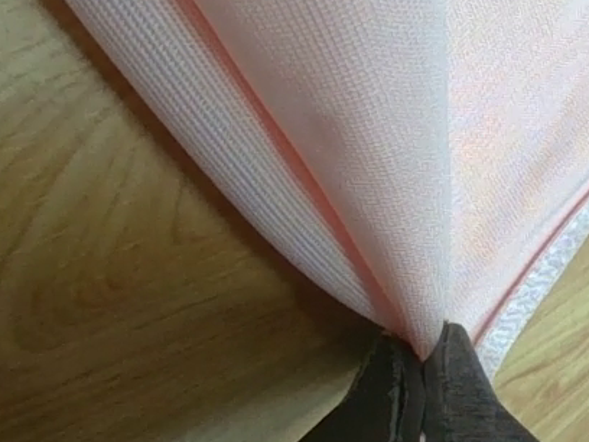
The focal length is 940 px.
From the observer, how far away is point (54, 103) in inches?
3.63

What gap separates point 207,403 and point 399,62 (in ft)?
0.169

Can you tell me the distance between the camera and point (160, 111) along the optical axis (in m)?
0.099

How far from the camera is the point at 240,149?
107 mm

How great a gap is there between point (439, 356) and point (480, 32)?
0.044m

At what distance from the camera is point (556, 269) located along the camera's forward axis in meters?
0.168

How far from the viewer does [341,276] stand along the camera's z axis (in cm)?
12.7

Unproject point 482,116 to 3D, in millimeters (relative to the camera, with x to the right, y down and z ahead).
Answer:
(28, -15, 135)

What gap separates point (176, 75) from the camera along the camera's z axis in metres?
0.097

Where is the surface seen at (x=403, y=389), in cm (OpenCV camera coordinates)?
(1.4, 2.1, 11.6)

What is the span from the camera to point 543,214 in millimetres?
158

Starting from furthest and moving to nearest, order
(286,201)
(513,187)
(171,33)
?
(513,187)
(286,201)
(171,33)

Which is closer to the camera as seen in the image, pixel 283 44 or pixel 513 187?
pixel 283 44

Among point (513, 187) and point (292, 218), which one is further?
point (513, 187)

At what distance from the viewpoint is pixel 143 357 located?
11.5 cm

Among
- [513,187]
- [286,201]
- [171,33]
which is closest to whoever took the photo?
[171,33]

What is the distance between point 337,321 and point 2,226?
0.191ft

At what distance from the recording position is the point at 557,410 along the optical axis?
0.218m

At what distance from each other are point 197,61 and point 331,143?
0.071ft

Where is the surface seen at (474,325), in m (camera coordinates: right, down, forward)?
(0.030, 0.018, 0.155)

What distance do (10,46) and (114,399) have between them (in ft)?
0.153

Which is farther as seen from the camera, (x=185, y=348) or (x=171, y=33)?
(x=185, y=348)
